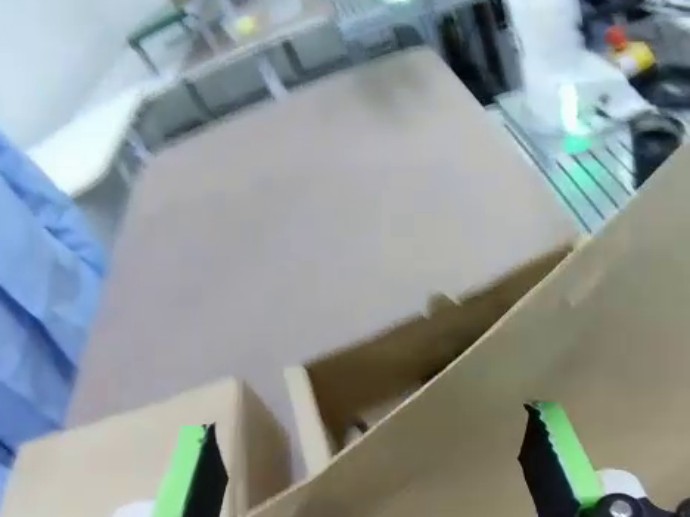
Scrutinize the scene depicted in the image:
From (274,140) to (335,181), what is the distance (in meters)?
0.198

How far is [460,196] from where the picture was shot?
0.582 metres

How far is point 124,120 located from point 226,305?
0.948m

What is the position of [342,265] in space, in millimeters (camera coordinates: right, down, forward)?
(-2, 8, 562)

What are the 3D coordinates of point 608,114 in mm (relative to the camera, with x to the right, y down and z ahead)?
(424, -239, 775)

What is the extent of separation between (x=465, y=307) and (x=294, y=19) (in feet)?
5.440

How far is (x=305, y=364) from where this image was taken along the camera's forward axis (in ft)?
1.223

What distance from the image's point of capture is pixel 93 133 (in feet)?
4.326

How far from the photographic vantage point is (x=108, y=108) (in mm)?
1459

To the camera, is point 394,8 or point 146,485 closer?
point 146,485

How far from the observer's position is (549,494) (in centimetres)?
10.8

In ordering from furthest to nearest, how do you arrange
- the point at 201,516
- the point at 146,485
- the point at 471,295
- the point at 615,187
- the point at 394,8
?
the point at 394,8
the point at 615,187
the point at 471,295
the point at 146,485
the point at 201,516

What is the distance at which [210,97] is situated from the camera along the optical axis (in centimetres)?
281.2

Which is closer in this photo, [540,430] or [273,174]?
[540,430]

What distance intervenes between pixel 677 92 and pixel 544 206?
1.712ft

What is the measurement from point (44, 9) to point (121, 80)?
94.8 cm

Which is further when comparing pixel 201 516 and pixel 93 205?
pixel 93 205

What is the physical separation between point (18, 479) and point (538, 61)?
2.834 feet

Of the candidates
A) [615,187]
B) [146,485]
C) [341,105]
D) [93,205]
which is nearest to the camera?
[146,485]

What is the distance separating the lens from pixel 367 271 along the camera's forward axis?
1.786 feet

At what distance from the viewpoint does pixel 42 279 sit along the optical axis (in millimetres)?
628

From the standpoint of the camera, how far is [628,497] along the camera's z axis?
0.088 metres

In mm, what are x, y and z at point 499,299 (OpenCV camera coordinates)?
(112, 29, 378)
